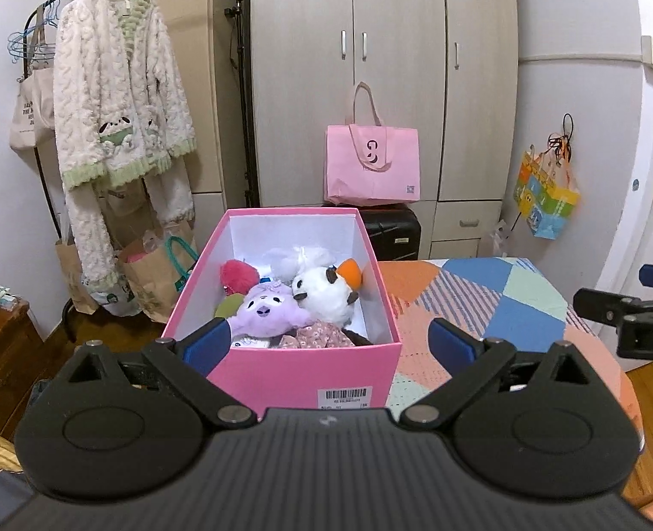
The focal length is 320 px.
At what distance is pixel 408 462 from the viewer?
46mm

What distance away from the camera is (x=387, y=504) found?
38 mm

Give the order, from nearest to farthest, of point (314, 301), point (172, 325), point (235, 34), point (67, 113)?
point (172, 325)
point (314, 301)
point (67, 113)
point (235, 34)

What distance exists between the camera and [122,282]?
3.514 feet

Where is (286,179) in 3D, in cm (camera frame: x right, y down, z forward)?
(-14.7, -31.5, 113.6)

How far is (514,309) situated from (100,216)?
1048mm

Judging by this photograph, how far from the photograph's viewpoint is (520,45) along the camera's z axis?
92.8cm

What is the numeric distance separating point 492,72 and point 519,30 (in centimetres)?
30.7

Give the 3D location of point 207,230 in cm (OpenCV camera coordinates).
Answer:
(-52.7, -15.2, 133.9)

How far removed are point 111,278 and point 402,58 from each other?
1218 millimetres

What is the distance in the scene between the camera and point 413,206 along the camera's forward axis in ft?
4.090

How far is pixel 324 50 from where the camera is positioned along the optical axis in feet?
2.965

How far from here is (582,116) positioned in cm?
69.3

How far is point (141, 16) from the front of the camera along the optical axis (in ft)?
2.158

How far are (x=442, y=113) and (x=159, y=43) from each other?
1.056 metres

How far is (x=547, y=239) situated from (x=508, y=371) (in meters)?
1.191

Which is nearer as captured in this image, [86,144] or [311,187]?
[86,144]

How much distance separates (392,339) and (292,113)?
964mm

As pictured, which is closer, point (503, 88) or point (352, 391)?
point (352, 391)

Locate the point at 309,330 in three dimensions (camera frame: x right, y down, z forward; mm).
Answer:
(-18, 70, 343)

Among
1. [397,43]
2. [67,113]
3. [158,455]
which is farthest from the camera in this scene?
[397,43]

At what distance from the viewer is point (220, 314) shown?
0.394 m

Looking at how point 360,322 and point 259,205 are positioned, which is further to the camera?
point 259,205
